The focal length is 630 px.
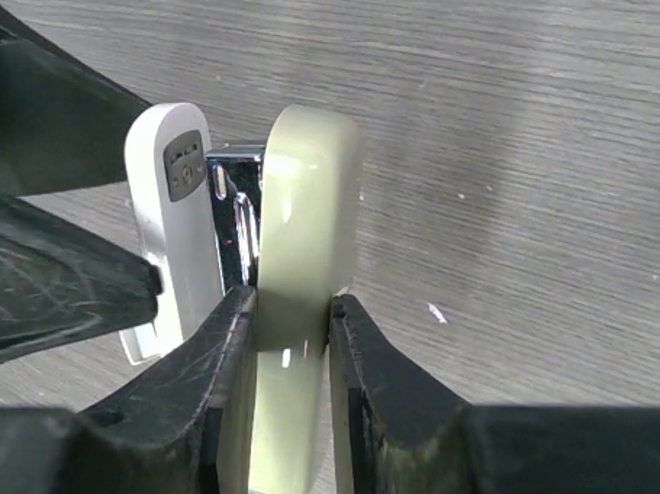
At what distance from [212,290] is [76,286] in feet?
0.125

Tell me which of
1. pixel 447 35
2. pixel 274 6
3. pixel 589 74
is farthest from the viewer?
pixel 274 6

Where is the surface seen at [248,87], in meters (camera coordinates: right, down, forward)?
(-0.040, -0.079, 0.306)

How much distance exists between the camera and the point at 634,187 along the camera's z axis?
0.239 m

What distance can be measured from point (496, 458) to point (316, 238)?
0.337ft

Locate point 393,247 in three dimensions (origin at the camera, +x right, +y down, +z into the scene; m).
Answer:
(0.028, 0.000, 0.278)

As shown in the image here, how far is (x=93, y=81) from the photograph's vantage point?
0.182m

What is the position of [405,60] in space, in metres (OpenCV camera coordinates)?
(0.033, -0.082, 0.274)

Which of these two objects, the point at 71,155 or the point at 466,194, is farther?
the point at 466,194

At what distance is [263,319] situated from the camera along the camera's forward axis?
11.7 cm

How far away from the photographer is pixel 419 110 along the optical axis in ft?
0.892

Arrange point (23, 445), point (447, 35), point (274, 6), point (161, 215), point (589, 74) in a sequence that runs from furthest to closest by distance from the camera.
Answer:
1. point (274, 6)
2. point (447, 35)
3. point (589, 74)
4. point (161, 215)
5. point (23, 445)

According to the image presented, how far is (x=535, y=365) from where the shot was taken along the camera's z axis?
0.837 ft

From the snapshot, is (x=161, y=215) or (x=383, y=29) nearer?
(x=161, y=215)

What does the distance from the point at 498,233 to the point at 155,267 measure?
166mm

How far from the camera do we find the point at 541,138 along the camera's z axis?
25.2 cm

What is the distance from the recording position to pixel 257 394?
8.3 centimetres

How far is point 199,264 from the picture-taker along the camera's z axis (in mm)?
150

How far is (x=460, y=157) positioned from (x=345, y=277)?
5.36 inches

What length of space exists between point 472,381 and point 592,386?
46 mm

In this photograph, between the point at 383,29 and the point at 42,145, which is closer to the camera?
the point at 42,145

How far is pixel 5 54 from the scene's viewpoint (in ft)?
0.574

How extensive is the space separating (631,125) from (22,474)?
252 millimetres
